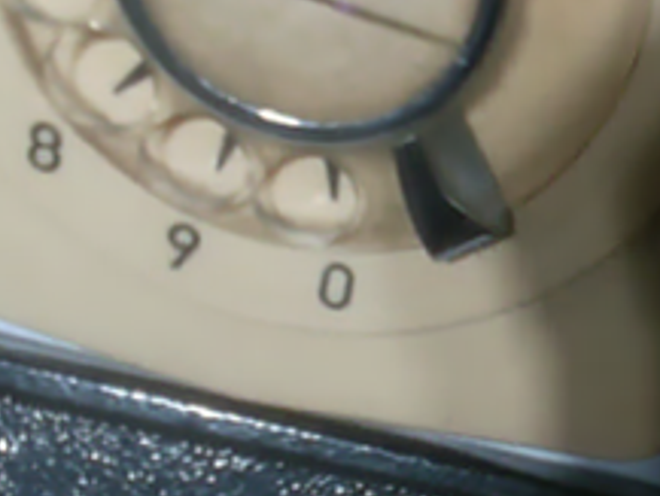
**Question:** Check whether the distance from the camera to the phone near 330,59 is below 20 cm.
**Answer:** Yes

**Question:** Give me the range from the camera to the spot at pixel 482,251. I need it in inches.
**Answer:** It's about 7.2 in away.

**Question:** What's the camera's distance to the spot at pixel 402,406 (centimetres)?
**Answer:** I'd say 20.0 cm.

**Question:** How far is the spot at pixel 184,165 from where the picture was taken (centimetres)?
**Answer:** That's 18.4 cm.

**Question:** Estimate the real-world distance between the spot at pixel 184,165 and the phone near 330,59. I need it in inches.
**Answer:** Estimated: 1.1 in.

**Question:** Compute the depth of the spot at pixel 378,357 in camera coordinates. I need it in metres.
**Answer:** Roughly 0.195 m.

